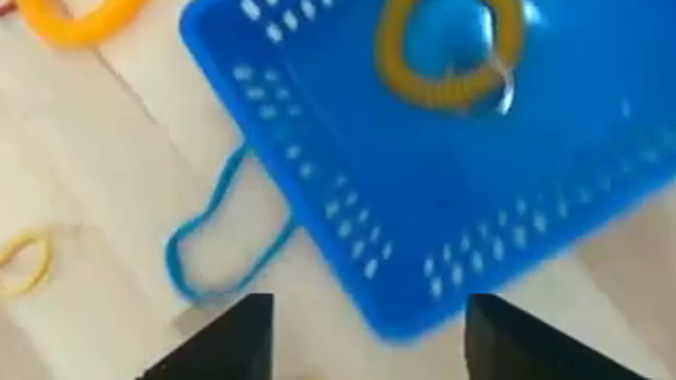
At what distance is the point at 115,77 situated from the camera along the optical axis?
0.845ft

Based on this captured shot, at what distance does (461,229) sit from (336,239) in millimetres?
63

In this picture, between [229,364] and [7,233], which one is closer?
[229,364]

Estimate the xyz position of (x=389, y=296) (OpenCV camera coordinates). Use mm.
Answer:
(15, 31, 202)

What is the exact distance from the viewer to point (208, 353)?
8.0 centimetres

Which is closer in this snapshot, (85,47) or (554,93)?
(554,93)

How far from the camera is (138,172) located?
25.8 cm

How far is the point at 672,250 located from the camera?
237mm

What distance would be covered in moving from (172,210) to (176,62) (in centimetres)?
5.5

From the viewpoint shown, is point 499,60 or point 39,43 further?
point 39,43

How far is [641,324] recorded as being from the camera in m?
0.24

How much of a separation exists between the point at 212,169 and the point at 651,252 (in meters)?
0.16

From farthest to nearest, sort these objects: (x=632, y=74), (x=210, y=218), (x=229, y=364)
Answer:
(x=210, y=218) → (x=632, y=74) → (x=229, y=364)

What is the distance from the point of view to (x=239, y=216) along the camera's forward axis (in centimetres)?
25.3

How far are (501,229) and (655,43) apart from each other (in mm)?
82

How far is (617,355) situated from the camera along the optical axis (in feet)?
0.79

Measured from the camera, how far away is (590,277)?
0.788 feet

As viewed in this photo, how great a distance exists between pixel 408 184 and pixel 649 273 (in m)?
0.09

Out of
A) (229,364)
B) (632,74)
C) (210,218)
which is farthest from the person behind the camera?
(210,218)

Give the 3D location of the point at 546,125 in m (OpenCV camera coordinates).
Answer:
(0.071, -0.022, 0.238)

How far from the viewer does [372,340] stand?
250mm

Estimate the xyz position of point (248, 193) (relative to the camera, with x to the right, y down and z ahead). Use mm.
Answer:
(-33, 1, 253)

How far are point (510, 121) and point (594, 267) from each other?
0.190 ft
